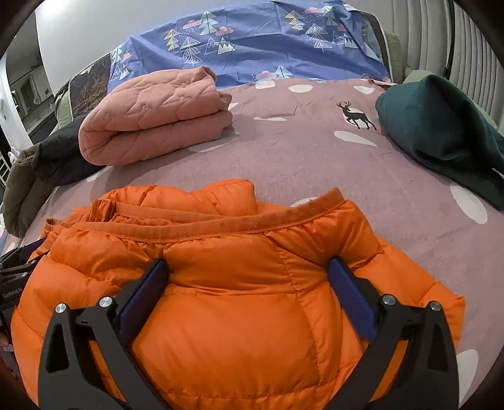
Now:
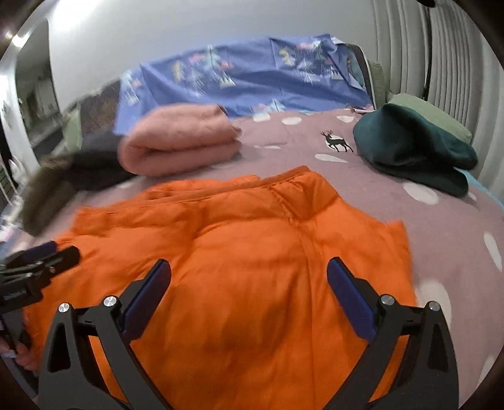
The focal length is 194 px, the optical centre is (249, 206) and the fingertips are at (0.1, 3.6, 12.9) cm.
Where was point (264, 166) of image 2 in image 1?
[264, 149]
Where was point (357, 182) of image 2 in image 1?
[395, 181]
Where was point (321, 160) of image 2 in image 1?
[343, 140]
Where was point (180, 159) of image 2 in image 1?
[150, 141]
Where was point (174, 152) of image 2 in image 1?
[142, 132]
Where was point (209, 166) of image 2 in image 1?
[188, 148]
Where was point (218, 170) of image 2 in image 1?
[199, 156]
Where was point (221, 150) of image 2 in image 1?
[206, 125]
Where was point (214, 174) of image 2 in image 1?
[193, 162]
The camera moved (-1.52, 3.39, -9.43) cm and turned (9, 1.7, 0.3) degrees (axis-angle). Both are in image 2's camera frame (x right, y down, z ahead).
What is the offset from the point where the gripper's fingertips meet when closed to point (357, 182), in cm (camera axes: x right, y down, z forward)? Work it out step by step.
Same point in image 1: (395, 181)
Lens distortion: too large to triangulate
Depth by eye ≈ 26.1 cm
Right of the camera ≈ 16.4 cm
Down from the camera ≈ -3.7 cm
From the fingertips = (right, down, depth) - fingertips = (16.4, -3.7, 26.1) - (0.1, 3.6, 12.9) = (16.3, -7.3, 13.2) cm
Between the fingers? no
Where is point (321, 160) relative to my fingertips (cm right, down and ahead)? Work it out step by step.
Same point in image 1: (343, 140)
Lens distortion: too large to triangulate
Depth by eye ≈ 33.0 cm
Right of the camera ≈ 13.0 cm
Down from the camera ≈ -8.4 cm
From the fingertips = (right, down, depth) - fingertips = (13.0, -8.4, 33.0) - (0.1, 3.6, 12.9) = (12.9, -12.0, 20.1) cm
Between the fingers? no
